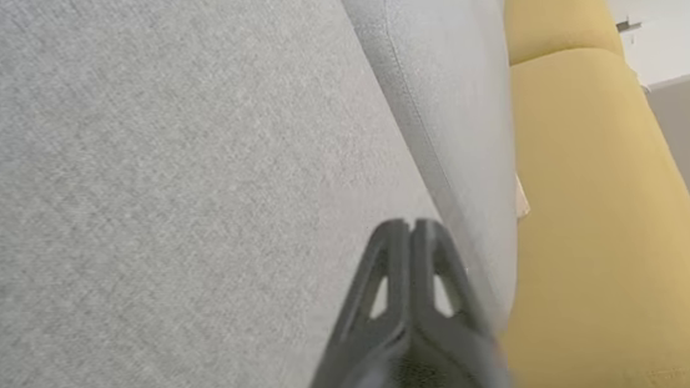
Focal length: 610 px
range to the point at (646, 35): 219.5cm
the point at (573, 216) behind the point at (46, 107) (depth): 93.7cm
the point at (271, 43) vs the point at (18, 267) closest: the point at (18, 267)
the point at (300, 97) distance from lens: 30.4cm
camera range to the point at (626, 31): 229.6cm
estimated 3D distance, the point at (573, 216) to the point at (646, 35): 145.1cm
